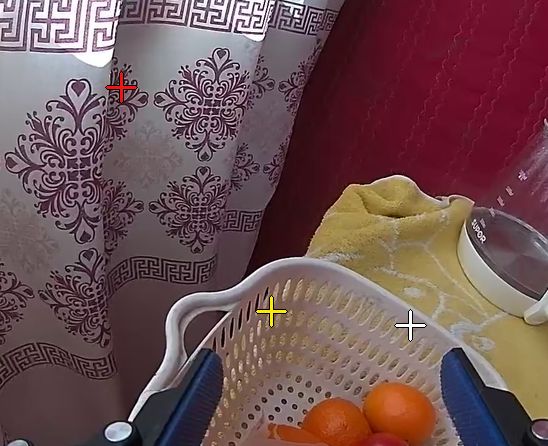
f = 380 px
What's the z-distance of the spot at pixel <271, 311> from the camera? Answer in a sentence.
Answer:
The distance between the lens and the spot at pixel <271, 311> is 19.3 cm.
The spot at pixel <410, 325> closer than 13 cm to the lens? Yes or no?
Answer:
No.
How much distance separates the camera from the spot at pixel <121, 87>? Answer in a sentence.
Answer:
The picture puts the spot at pixel <121, 87> at a depth of 39.8 cm.
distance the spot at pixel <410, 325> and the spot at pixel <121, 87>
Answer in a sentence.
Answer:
The direct distance between the spot at pixel <410, 325> and the spot at pixel <121, 87> works out to 39.0 cm.
